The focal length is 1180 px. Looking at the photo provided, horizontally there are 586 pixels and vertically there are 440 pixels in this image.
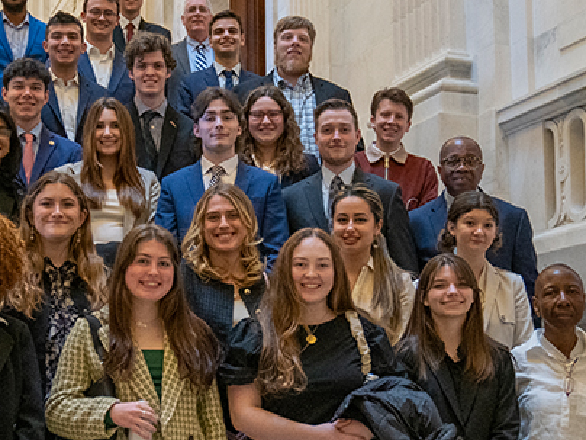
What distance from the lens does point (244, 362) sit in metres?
3.68

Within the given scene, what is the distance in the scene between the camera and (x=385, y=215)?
16.2ft

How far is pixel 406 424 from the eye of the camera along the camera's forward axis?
3.53 metres

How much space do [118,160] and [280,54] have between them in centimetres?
166

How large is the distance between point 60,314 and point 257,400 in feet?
2.50

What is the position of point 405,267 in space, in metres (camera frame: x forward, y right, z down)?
(4.95, 0.47, 0.20)

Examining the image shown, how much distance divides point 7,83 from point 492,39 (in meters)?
3.17

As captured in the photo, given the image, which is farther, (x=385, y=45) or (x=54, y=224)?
(x=385, y=45)

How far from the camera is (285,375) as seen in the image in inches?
142

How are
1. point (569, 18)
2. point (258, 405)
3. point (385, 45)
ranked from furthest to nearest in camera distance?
point (385, 45), point (569, 18), point (258, 405)

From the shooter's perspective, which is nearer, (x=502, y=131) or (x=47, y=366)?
(x=47, y=366)

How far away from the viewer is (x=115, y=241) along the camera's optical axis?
15.0 ft

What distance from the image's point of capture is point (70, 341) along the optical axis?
3624 millimetres

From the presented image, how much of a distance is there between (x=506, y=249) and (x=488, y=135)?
198 cm

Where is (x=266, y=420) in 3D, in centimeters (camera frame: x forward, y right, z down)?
(359, -8, 61)

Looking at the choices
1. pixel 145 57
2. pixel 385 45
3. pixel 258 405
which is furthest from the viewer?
pixel 385 45

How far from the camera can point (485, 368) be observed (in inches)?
156

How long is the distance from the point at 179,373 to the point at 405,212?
1.71 m

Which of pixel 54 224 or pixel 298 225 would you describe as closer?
pixel 54 224

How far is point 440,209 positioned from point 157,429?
2127mm

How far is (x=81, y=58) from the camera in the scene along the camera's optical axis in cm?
642

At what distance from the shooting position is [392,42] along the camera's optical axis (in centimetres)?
824

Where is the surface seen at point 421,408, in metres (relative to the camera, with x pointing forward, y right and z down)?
(3.57, 0.39, 0.57)
